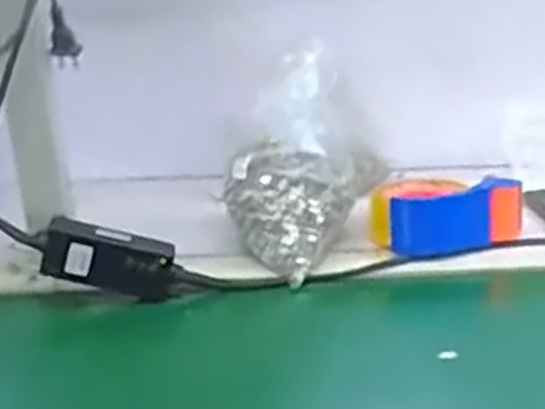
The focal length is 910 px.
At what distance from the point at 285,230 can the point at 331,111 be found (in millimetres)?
128

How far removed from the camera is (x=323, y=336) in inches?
34.91

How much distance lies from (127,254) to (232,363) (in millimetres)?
142

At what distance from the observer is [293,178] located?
90.4 cm

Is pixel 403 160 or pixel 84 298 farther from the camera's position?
pixel 403 160

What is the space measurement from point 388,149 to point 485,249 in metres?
0.256

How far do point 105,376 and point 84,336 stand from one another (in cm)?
4.4

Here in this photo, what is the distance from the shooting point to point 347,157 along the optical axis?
3.048 ft

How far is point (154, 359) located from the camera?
87.3cm

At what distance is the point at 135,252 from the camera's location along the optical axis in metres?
0.842

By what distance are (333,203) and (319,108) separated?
0.320ft

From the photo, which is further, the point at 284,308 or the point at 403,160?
the point at 403,160

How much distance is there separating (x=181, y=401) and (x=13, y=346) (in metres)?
0.186

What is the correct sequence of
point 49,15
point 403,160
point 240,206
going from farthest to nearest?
point 403,160 → point 240,206 → point 49,15

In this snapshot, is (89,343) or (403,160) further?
(403,160)

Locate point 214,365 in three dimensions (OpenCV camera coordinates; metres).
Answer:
(-0.054, 0.152, 0.864)

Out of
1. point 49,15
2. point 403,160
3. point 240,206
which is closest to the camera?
point 49,15

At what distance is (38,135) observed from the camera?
2.802ft

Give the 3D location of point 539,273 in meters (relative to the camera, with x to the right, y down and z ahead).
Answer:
(0.272, 0.070, 0.910)

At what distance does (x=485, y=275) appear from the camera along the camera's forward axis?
0.917m

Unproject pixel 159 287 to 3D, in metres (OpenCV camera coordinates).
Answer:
(-0.105, 0.078, 0.861)

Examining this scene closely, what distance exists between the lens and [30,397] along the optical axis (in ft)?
3.090

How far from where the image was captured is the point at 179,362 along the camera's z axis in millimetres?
867
